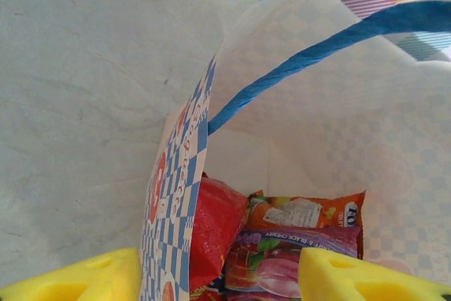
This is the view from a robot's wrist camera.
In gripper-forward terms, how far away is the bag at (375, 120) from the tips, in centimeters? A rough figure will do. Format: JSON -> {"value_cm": 19}
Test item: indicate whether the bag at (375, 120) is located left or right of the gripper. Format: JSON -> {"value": "right"}
